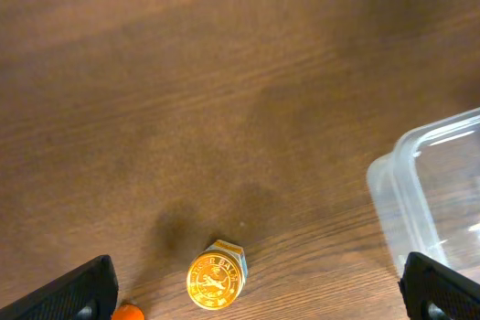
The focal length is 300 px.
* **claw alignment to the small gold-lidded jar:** left 31 millimetres; down 86 millimetres
